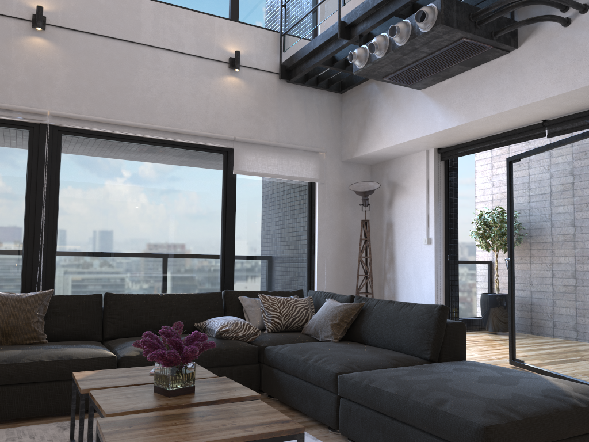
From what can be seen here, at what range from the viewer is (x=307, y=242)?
5.36 meters

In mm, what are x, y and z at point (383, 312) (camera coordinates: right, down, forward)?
(629, 590, 3589)

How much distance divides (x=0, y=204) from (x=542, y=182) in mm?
4631

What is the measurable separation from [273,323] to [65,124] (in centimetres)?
237

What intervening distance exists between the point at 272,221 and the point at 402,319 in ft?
7.02

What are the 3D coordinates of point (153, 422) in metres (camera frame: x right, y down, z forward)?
(-0.51, 0.69, 1.83)

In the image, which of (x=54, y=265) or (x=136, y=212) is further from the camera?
(x=136, y=212)

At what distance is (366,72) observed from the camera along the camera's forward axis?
4.07 metres

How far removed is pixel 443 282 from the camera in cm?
481

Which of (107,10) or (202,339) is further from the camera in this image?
(107,10)

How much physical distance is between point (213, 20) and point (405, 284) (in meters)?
3.19

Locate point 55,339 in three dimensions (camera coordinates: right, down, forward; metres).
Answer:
(-1.70, 0.78, 3.62)

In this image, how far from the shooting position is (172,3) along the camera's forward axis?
15.7 ft

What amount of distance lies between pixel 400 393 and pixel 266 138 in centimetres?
331

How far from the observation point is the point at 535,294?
4678 mm

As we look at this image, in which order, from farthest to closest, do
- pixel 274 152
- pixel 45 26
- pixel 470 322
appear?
pixel 470 322, pixel 274 152, pixel 45 26

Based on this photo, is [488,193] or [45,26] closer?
[45,26]

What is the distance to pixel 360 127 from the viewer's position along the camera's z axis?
17.2 feet

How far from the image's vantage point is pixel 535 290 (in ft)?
15.4

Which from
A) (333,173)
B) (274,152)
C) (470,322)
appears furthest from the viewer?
(470,322)

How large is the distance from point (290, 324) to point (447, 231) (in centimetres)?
181

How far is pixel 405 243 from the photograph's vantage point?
202 inches

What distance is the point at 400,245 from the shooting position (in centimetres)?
521
